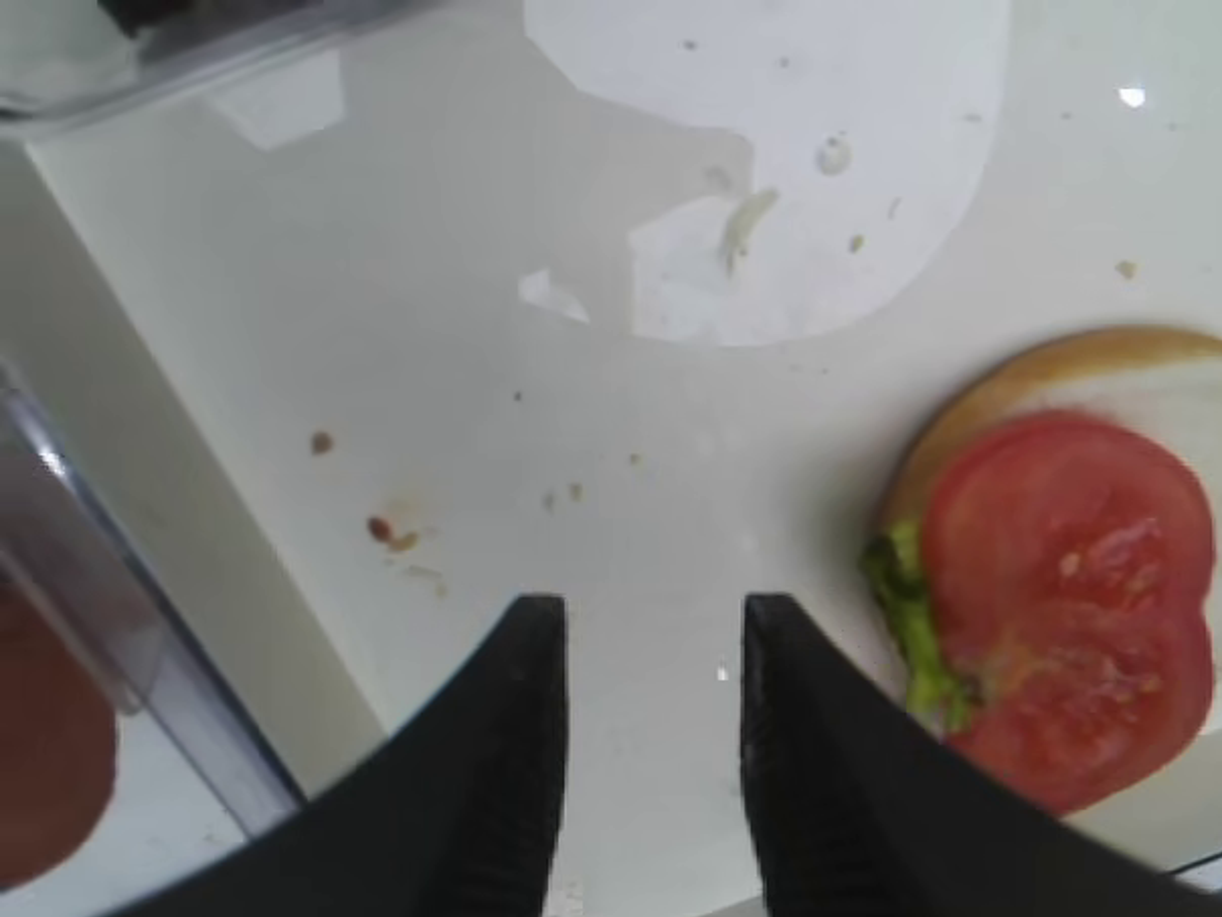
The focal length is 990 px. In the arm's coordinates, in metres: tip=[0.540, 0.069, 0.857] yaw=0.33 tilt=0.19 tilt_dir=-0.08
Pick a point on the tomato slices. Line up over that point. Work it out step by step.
Tomato slices: pixel (1073, 596)
Where the gripper would land: (587, 432)
Offset right in the image ≈ 0.085 m
Offset up in the image ≈ -0.028 m
Image right, in the arm's axes = (cos(yaw), sin(yaw)) = (cos(0.33), sin(0.33)) = (0.946, 0.324)
Image up, in the arm's axes = (-sin(yaw), cos(yaw)) = (-0.324, 0.946)
Move = offset right × image right + offset up × image up = 0.085 × (0.946, 0.324) + (-0.028) × (-0.324, 0.946) = (0.089, 0.001) m
Goal = tip + move = (0.540, 0.069) + (0.089, 0.001) = (0.629, 0.070) m
Length of the move = √(0.089² + 0.001²) = 0.089 m
Lined up before the move (within 0.02 m)? 0.089 ≥ 0.02, so no
